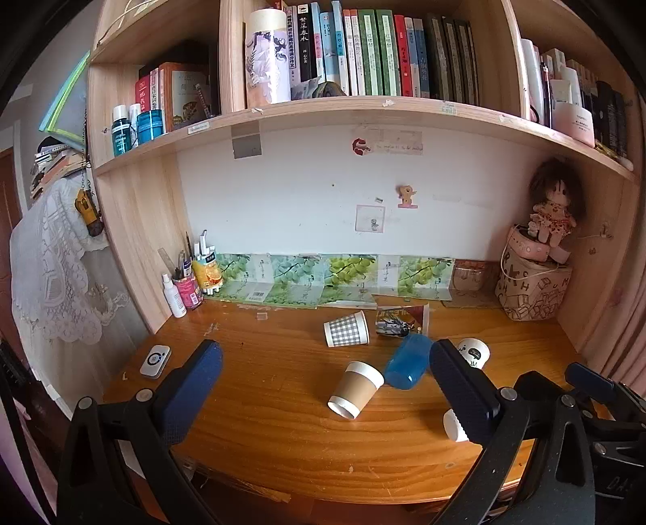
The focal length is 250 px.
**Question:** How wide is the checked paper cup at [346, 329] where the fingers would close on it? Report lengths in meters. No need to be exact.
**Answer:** ~0.06 m.

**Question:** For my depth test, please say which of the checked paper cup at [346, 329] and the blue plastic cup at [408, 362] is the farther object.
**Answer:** The checked paper cup.

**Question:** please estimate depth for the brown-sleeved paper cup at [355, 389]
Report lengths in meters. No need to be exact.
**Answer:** ~0.35 m.

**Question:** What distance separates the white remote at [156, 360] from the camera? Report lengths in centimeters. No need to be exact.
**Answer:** ~45 cm.

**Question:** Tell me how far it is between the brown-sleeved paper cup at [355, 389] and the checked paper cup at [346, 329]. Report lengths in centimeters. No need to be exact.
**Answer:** ~14 cm.

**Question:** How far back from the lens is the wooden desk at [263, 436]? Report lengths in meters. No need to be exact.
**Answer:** ~0.33 m.

